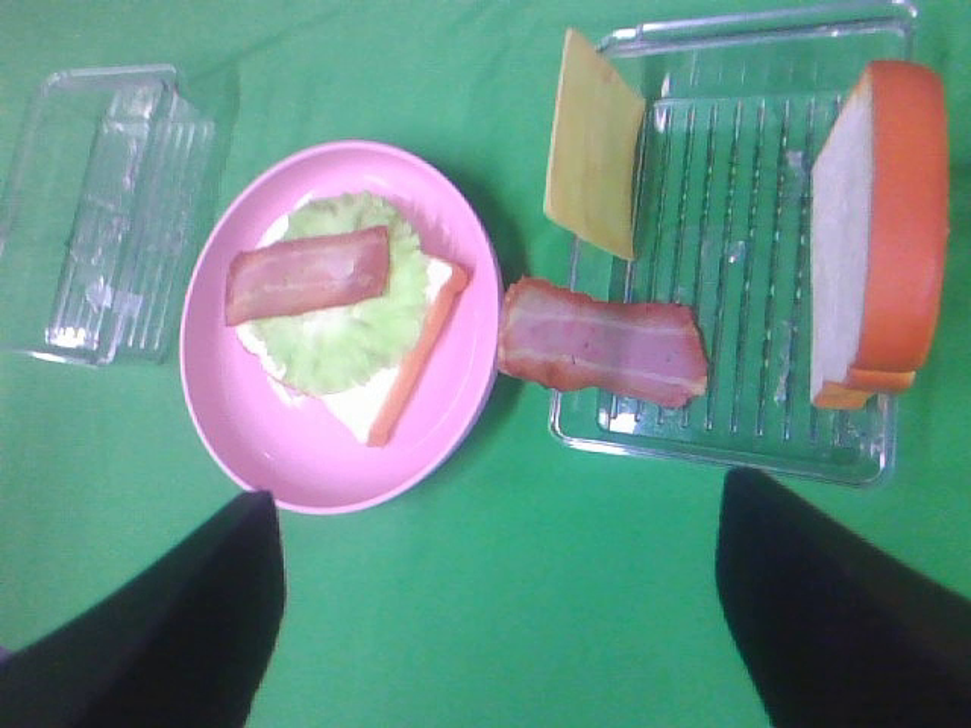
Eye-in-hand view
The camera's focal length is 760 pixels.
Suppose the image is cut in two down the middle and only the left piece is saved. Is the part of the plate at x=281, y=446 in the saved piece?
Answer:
Yes.
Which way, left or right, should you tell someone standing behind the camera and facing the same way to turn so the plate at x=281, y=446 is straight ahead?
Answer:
Left.
